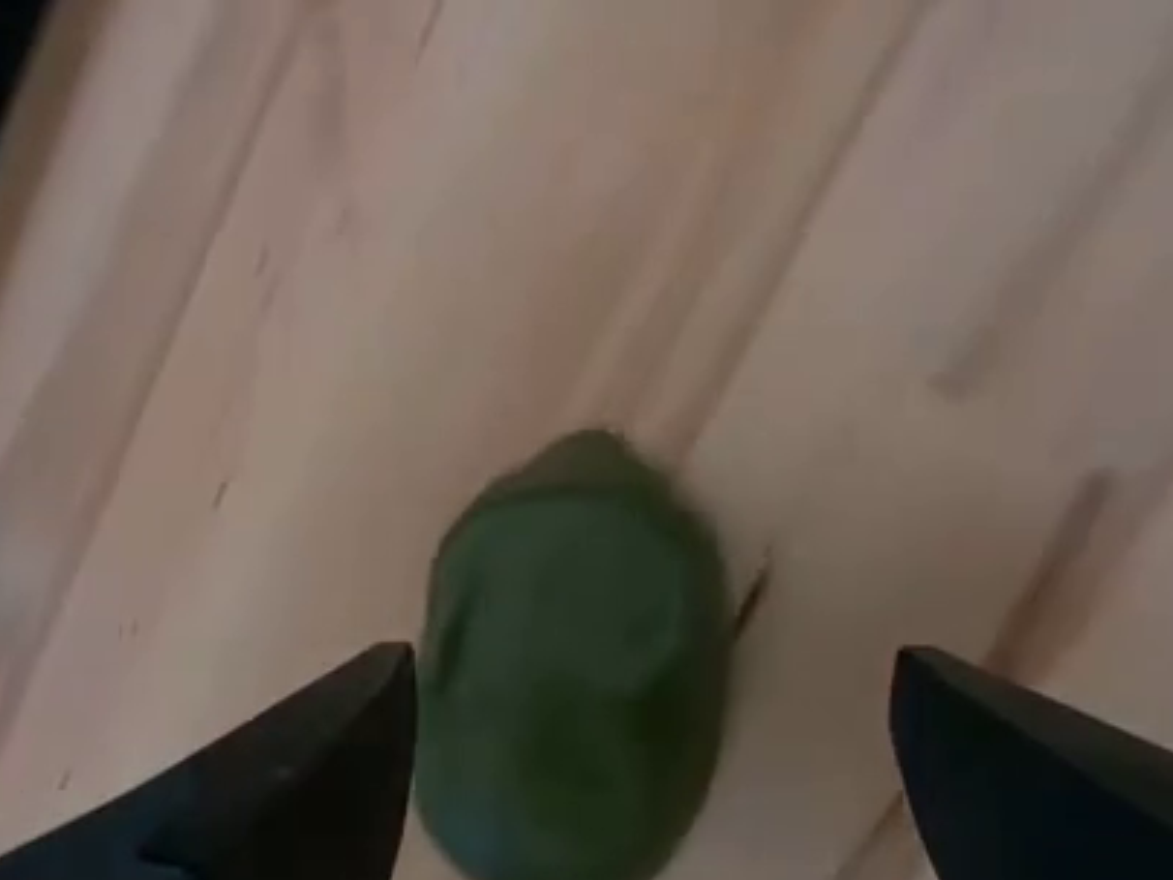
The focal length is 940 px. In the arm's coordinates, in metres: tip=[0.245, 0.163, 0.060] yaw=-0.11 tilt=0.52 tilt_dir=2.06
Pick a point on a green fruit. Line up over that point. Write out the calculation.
Green fruit: pixel (576, 672)
Going straight down, the gripper lands at: (741, 667)
Gap right in the image ≈ -0.020 m
Gap up in the image ≈ 0.000 m
Image right, in the arm's axes = (cos(yaw), sin(yaw)) = (cos(-0.11), sin(-0.11)) = (0.994, -0.110)
Image up, in the arm's axes = (-sin(yaw), cos(yaw)) = (0.110, 0.994)
Move = gap right × image right + gap up × image up = -0.020 × (0.994, -0.110) + 0.000 × (0.110, 0.994) = (-0.020, 0.002) m
Target = tip + move = (0.245, 0.163) + (-0.020, 0.002) = (0.225, 0.165) m
Length of the move = √((-0.020)² + 0.002²) = 0.02010 m
Lined up before the move (within 0.02 m)? 0.02010 ≥ 0.02, so no
